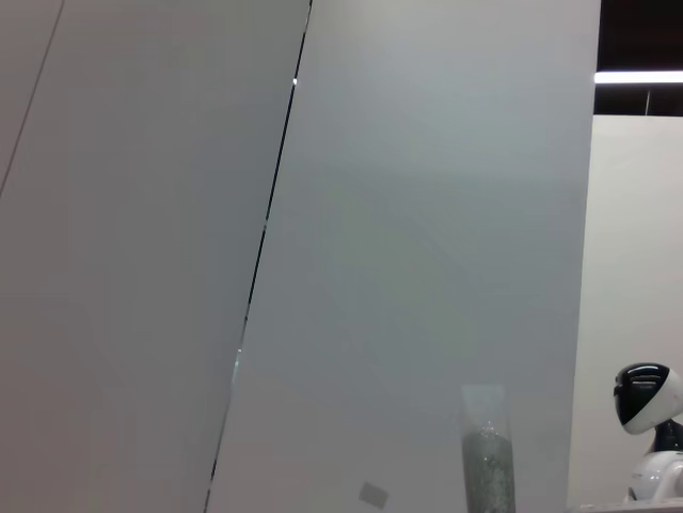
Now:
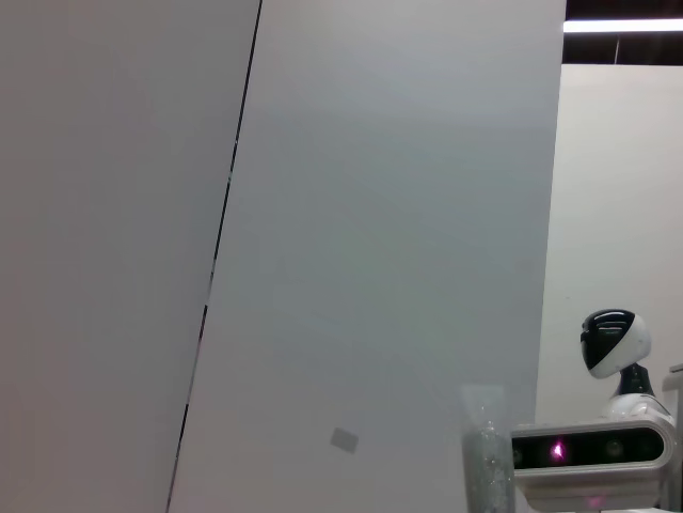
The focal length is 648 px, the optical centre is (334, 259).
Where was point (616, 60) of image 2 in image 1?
[646, 112]
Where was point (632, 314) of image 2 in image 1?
[666, 369]
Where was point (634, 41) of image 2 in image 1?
[665, 92]
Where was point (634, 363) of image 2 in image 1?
[669, 420]
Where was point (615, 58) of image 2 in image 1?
[645, 110]
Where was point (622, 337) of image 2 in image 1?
[657, 392]
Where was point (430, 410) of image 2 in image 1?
[461, 464]
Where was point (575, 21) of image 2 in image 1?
[606, 72]
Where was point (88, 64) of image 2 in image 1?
[137, 118]
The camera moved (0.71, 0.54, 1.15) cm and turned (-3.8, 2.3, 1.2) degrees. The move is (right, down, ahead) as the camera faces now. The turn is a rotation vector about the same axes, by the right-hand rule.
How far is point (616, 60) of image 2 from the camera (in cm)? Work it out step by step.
Same point in image 1: (646, 112)
Lens distortion: small
Corrected for the turn = (646, 112) rotated by (3.8, -2.3, -1.2) degrees = (616, 63)
Parallax in y = 63 - 60 = 3 px, too small to triangulate
Depth ~ 345.9 cm
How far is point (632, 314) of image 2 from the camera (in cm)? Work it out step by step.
Same point in image 1: (666, 369)
Lens distortion: small
Corrected for the turn = (666, 369) rotated by (3.8, -2.3, -1.2) degrees = (633, 317)
Parallax in y = 317 - 314 = 3 px, too small to triangulate
Depth ~ 187.6 cm
